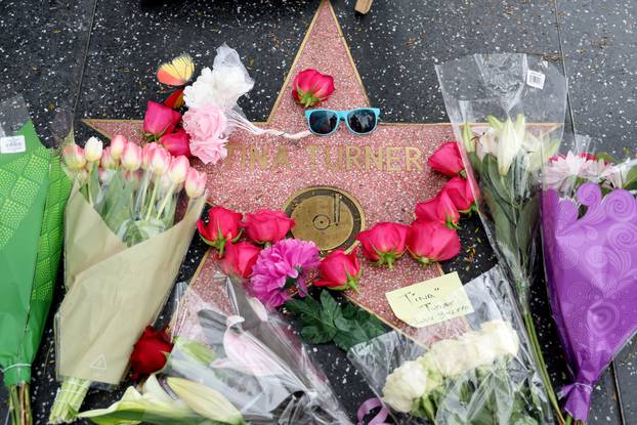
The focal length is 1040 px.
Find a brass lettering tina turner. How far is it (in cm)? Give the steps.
Location: (326, 158)
Edges: (227, 156), (422, 160)
Span in the image = sqrt((422 - 227)^2 + (160 - 156)^2) = 195 px
True span: about 37.8 cm
Depth = focal length * true span / span in the image = 1040 * 37.8 / 195 = 201.6 cm
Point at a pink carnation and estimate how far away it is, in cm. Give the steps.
Location: (283, 270)
Edges: (256, 296), (310, 242)
Span in the image = sqrt((310 - 256)^2 + (296 - 242)^2) = 76 px
True span: about 13.2 cm
Depth = focal length * true span / span in the image = 1040 * 13.2 / 76 = 180.6 cm
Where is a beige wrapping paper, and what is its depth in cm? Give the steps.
Location: (113, 290)
Edges: (76, 376), (201, 198)
Span in the image = sqrt((201 - 76)^2 + (376 - 198)^2) = 218 px
True span: about 36.1 cm
Depth = focal length * true span / span in the image = 1040 * 36.1 / 218 = 172.2 cm
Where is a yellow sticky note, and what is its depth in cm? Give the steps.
Location: (430, 301)
Edges: (391, 306), (468, 297)
Span in the image = sqrt((468 - 391)^2 + (306 - 297)^2) = 78 px
True span: about 13.6 cm
Depth = focal length * true span / span in the image = 1040 * 13.6 / 78 = 181.3 cm
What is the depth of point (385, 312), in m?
1.842
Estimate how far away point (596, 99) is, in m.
2.121
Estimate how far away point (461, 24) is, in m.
2.239
